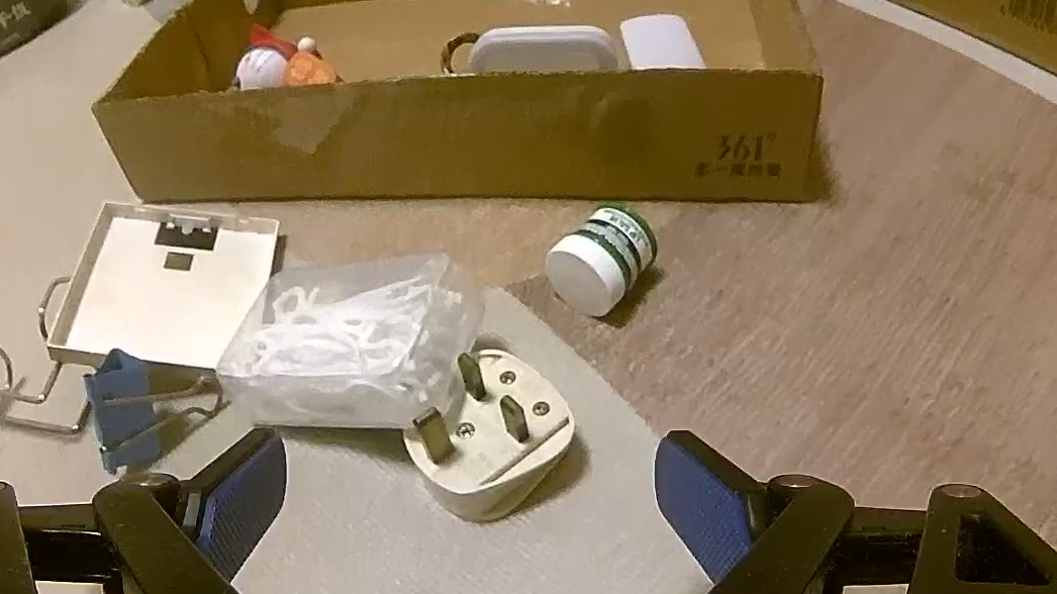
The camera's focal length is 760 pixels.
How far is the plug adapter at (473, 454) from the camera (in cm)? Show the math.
True size: about 5.1 cm
Opposite edges: (436, 498), (542, 376)
Apparent size = sqrt((542 - 436)^2 + (498 - 376)^2) = 162 px
Distance = focal length * true size / apparent size = 760 * 5.1 / 162 = 23.9 cm
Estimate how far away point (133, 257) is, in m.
0.307
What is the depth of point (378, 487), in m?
0.242
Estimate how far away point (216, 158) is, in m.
0.340
